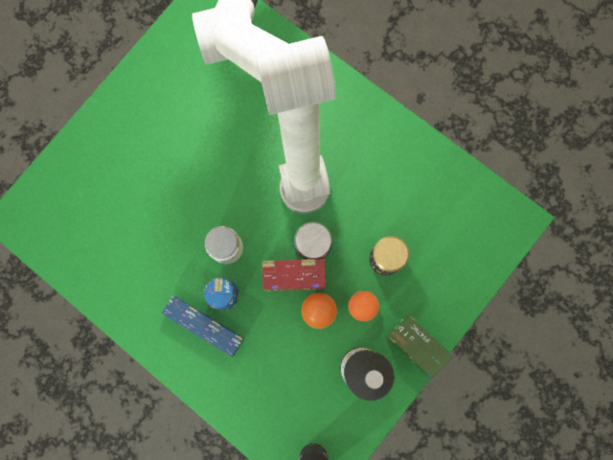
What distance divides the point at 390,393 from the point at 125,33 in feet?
6.063

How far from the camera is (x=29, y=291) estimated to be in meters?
2.355

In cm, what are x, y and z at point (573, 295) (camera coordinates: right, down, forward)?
(96.7, 23.8, 234.0)

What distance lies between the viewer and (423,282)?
1.415 m

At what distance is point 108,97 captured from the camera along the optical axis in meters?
1.486

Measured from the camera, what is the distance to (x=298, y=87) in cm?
83.0

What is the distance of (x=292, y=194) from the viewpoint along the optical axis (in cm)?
131.3

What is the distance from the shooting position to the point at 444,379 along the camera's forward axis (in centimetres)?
229.8

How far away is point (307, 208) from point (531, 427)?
4.556 feet

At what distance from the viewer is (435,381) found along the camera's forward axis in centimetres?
229.6

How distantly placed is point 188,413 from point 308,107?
1.677 meters

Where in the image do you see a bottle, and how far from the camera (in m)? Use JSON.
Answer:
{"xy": [367, 374], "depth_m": 1.082}

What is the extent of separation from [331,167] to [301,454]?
24.84 inches

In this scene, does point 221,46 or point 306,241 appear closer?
point 221,46

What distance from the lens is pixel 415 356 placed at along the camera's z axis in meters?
1.310

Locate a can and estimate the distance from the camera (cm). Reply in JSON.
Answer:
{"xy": [389, 256], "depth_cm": 131.4}

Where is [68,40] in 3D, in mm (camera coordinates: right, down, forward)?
(-960, -764, 2507)

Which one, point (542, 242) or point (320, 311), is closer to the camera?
point (320, 311)

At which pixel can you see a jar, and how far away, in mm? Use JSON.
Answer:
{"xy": [221, 293], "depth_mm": 1316}
